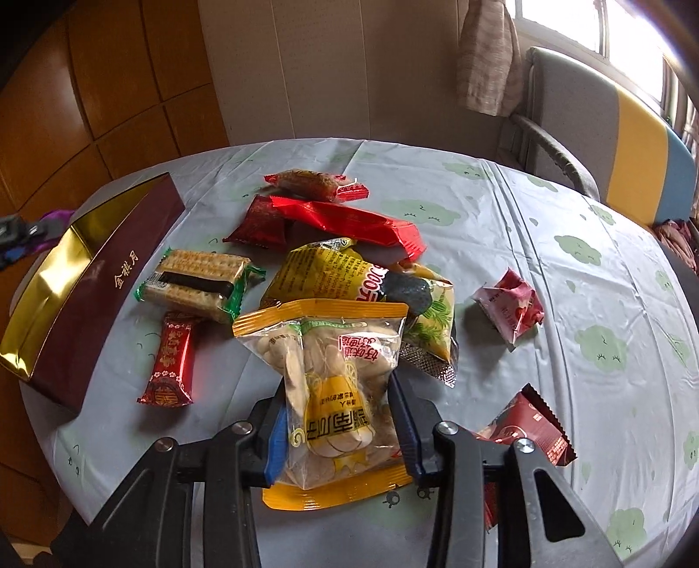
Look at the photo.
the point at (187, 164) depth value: 0.398m
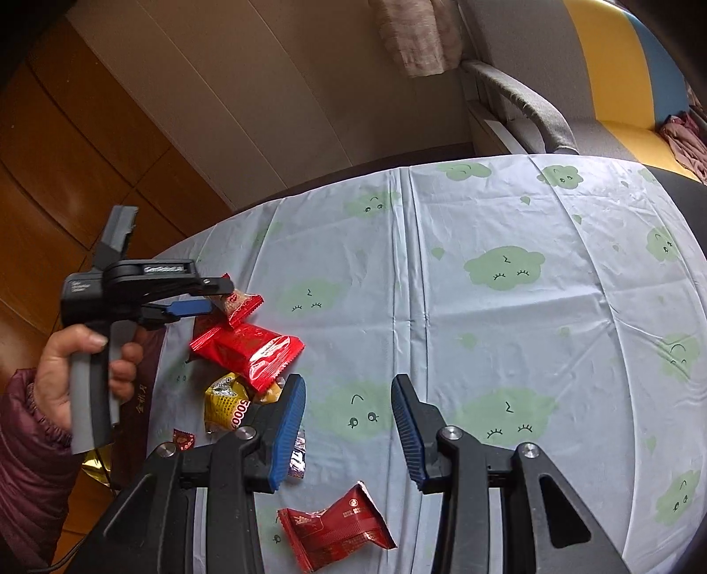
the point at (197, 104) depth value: 0.882m
